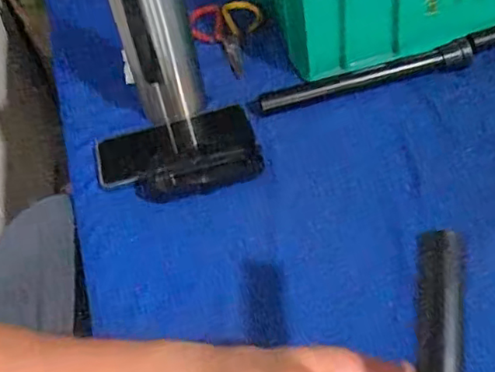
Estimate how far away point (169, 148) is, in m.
0.594
